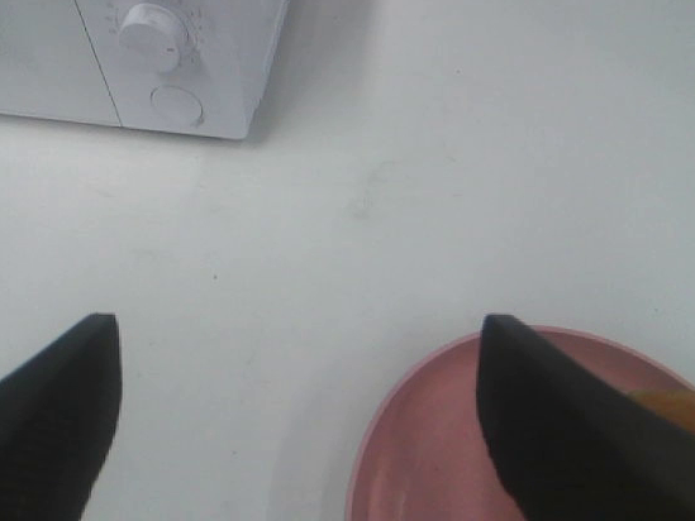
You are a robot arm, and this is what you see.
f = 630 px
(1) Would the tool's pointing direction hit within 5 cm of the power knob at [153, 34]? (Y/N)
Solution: N
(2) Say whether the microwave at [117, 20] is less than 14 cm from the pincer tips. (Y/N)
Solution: N
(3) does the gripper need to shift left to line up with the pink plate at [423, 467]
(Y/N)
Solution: N
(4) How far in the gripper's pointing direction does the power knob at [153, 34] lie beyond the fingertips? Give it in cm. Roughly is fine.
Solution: Looks like 26 cm.
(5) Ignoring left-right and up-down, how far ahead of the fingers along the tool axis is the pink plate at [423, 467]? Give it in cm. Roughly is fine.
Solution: About 14 cm, forward only.
